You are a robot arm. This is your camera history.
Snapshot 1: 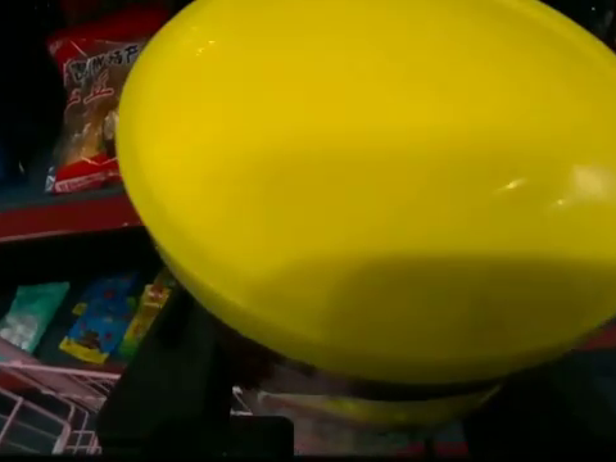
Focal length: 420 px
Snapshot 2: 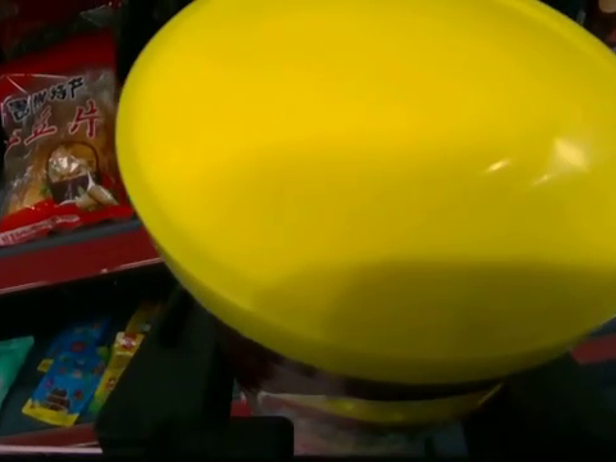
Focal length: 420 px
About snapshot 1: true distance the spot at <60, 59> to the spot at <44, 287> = 64cm.
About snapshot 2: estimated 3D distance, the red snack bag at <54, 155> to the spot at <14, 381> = 64cm.
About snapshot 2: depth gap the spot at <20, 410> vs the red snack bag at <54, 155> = 33cm.
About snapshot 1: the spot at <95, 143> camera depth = 54cm.
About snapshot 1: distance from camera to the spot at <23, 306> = 99cm.
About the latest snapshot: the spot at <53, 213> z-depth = 48cm.
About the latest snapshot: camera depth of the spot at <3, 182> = 51cm.
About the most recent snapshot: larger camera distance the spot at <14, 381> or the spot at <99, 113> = The spot at <14, 381>.
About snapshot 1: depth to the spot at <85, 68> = 58cm.
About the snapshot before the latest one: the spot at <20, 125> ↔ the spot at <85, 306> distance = 42cm.
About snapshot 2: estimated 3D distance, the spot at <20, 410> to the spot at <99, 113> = 67cm.
